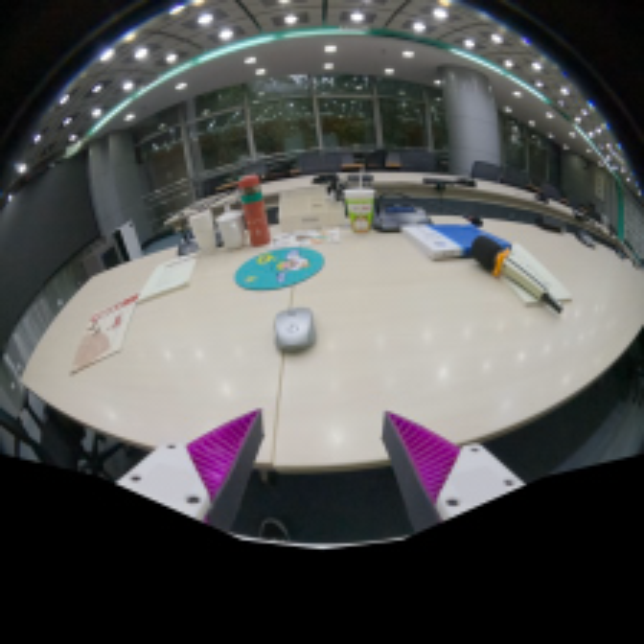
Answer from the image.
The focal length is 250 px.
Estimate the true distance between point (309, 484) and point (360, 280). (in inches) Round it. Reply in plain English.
Around 35 in.
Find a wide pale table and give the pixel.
(432, 360)
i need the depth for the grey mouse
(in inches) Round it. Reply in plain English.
Somewhere near 14 in.
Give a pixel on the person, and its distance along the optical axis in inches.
I can't tell, because I don't see any person.
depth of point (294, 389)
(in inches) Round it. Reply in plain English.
Depth: 12 in.
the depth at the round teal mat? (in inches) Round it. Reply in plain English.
Depth: 23 in.
